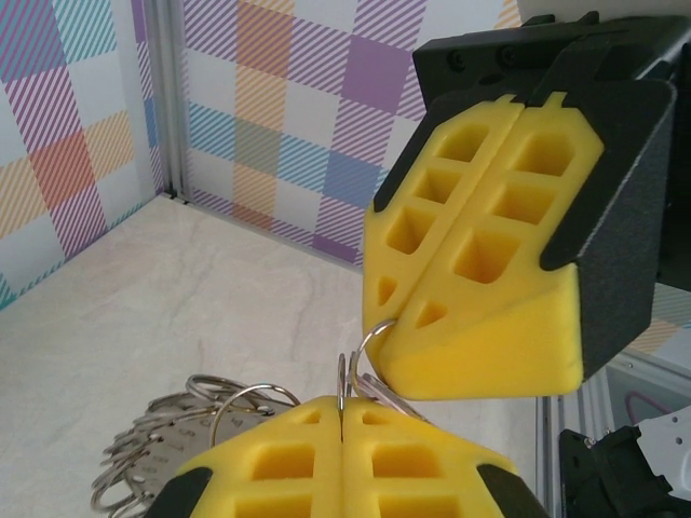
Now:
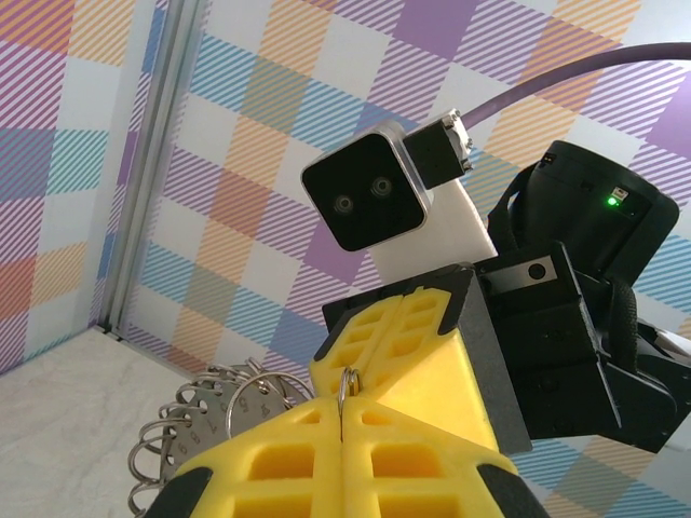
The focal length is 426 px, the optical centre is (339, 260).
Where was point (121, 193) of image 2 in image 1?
[144, 52]
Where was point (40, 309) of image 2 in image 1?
[105, 181]
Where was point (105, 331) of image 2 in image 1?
[171, 197]
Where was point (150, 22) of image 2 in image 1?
out of view
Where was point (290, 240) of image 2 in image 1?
[324, 73]
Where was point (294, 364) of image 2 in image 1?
[350, 205]
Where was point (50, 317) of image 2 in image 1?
[117, 189]
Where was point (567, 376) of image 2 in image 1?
moved
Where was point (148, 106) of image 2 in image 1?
out of view
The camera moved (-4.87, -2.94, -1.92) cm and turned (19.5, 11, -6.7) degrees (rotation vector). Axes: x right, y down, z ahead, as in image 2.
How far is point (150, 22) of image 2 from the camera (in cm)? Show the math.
Match in image 1: out of view, so can't triangulate
Depth ≈ 57.7 cm
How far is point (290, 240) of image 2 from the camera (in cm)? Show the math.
Match in image 1: (324, 73)
Lens distortion: small
With the camera's turn undone = (324, 73) rotated by (-19.5, -11, 6.7) degrees = (257, 222)
Parallax in x = 257 - 290 = -33 px
Pixels from centre = 257 - 339 = -82 px
Depth = (focal length · move right - pixels from centre · move ahead) / parallax = (426 · (-4.87) - (-82) · (-1.92)) / (-33) = (-2074.62 - 157.44) / (-33) = -2232.06 / (-33) = 67.6 cm
